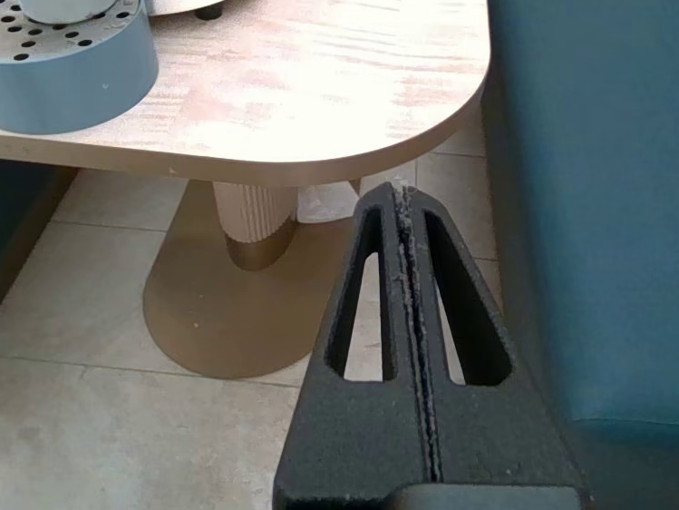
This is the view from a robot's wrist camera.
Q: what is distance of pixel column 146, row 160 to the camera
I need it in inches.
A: It's 13.5 inches away.
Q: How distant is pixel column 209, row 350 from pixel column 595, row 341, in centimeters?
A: I get 70.3 centimeters.
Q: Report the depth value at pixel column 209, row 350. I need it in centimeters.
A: The camera is 108.6 centimeters from pixel column 209, row 350.
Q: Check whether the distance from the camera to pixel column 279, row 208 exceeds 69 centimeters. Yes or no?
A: Yes.
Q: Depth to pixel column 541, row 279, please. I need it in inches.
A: Roughly 27.7 inches.
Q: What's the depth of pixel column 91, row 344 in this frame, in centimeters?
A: Pixel column 91, row 344 sits about 108.3 centimeters away.
